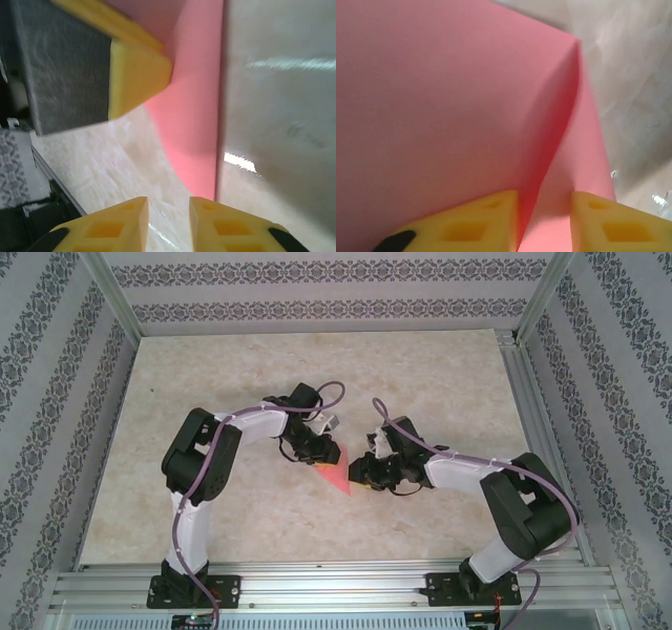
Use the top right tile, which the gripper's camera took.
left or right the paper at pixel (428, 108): left
